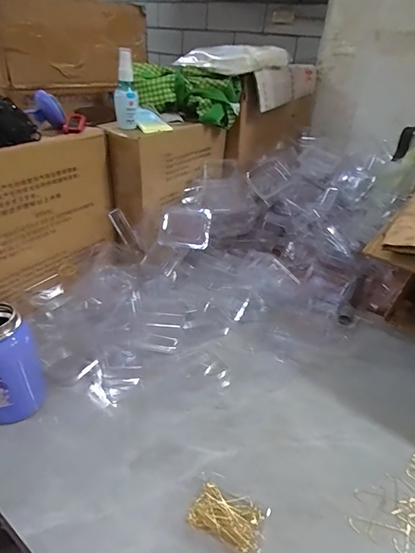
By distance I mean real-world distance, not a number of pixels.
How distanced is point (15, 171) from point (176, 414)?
0.405m

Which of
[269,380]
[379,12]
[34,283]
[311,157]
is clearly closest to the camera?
[269,380]

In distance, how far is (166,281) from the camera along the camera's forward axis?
0.684 metres

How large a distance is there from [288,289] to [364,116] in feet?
1.830

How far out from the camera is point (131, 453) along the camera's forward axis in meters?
0.428

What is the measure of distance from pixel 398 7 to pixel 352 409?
2.905 ft

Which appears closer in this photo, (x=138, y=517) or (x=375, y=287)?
(x=138, y=517)

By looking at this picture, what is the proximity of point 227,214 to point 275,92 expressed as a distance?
11.79 inches

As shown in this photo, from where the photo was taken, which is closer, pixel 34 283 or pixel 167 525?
pixel 167 525

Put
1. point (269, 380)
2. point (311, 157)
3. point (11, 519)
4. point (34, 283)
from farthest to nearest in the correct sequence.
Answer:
point (311, 157), point (34, 283), point (269, 380), point (11, 519)

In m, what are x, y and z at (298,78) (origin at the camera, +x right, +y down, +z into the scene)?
(0.222, -0.480, 0.883)

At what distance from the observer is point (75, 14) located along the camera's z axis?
0.723 m

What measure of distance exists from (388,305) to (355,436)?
0.917ft

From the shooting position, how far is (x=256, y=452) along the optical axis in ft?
1.441

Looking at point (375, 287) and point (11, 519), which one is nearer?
point (11, 519)

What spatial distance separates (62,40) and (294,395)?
811 mm

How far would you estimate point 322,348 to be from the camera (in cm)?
59.6

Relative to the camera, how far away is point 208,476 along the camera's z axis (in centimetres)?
41.0

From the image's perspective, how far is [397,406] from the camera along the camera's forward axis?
50.5cm

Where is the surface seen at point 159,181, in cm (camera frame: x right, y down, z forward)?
(-9.1, -17.9, 68.5)

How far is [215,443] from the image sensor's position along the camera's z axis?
444mm

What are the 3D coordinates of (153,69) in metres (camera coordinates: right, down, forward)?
(-0.110, -0.423, 0.743)

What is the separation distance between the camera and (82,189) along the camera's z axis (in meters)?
0.626
